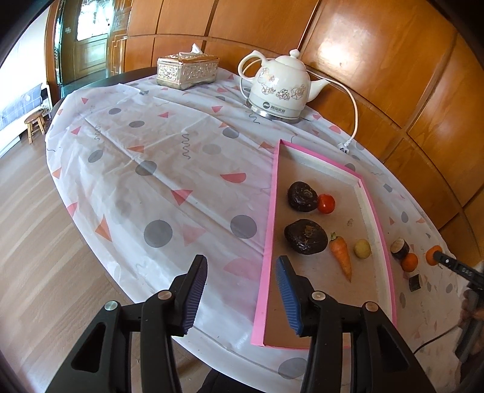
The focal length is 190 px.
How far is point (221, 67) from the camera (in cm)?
55.5
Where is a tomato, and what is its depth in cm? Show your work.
Pixel: (325, 204)
Opposite edges: (326, 193), (326, 214)
Span in pixels = 214 - 193 = 21 px
Actual span: about 2.9 cm
Depth = focal length * actual span / span in pixels = 190 * 2.9 / 21 = 26.2 cm
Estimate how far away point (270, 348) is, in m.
0.14
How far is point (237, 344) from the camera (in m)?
0.14
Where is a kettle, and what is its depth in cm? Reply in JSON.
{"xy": [281, 87], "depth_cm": 35.3}
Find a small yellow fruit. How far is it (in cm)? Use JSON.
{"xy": [362, 248], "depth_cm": 21.3}
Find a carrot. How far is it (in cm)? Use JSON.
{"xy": [341, 256], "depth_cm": 20.3}
